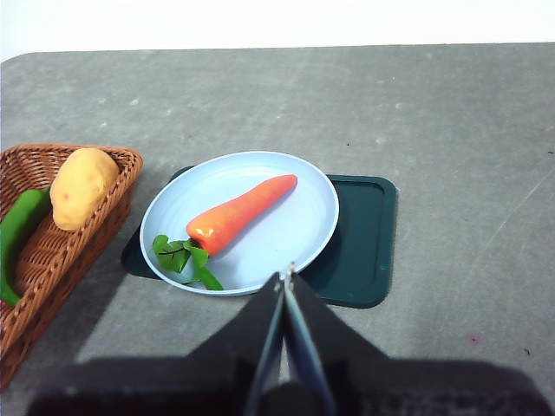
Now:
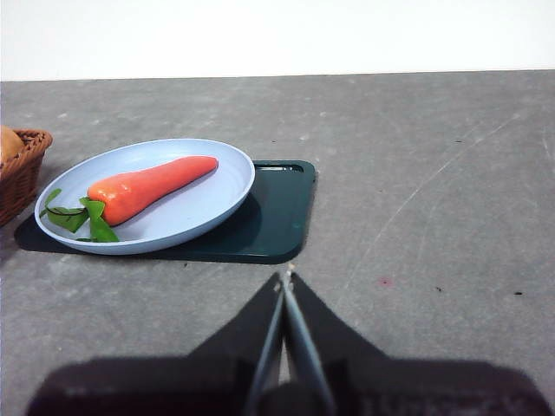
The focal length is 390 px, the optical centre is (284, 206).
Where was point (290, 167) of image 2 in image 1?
[369, 186]
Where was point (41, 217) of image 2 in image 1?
[148, 254]
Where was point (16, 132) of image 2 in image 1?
[108, 152]
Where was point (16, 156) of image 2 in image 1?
[116, 186]
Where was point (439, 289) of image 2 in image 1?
[527, 352]
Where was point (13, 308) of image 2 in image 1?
[135, 341]
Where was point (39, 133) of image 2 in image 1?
[130, 155]
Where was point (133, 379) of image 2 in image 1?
on the gripper
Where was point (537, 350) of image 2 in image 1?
out of view
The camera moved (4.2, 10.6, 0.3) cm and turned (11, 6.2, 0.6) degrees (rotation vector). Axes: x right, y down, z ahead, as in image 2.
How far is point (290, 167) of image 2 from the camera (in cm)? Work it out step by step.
In image 1: (369, 186)
Lens distortion: small
With the camera's turn undone = (369, 186) rotated by (-11, -6.2, -0.6) degrees = (326, 260)
Parallax in y = 260 - 167 = 93 px
Pixels from centre = 260 - 206 = 54 px
Depth = (focal length · move down - pixels from centre · move ahead) / parallax = (390 · 10.6 - 54 · 0.3) / 93 = (4134 - 16.2) / 93 = 4117.8 / 93 = 44.3 cm
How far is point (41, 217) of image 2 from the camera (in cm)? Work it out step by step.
In image 1: (148, 254)
Lens distortion: small
With the camera's turn undone = (148, 254) rotated by (-11, -6.2, -0.6) degrees = (92, 339)
Parallax in y = 339 - 217 = 122 px
Pixels from centre = 339 - 206 = 133 px
Depth = (focal length · move down - pixels from centre · move ahead) / parallax = (390 · 10.6 - 133 · 0.3) / 122 = (4134 - 39.9) / 122 = 4094.1 / 122 = 33.6 cm
